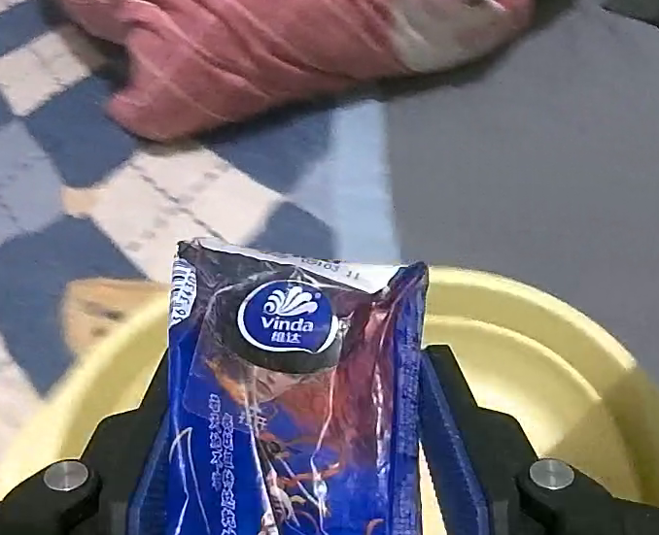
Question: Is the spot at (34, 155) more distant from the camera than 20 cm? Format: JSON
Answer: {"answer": true}

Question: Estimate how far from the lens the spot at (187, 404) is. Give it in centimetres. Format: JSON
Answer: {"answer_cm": 9.4}

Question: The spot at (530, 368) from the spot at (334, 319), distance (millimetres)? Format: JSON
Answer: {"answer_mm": 201}

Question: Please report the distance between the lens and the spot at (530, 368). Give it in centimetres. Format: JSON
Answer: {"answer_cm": 27.6}

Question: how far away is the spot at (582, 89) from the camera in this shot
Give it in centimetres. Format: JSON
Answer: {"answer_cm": 48.4}

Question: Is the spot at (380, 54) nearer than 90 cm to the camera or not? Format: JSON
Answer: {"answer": true}

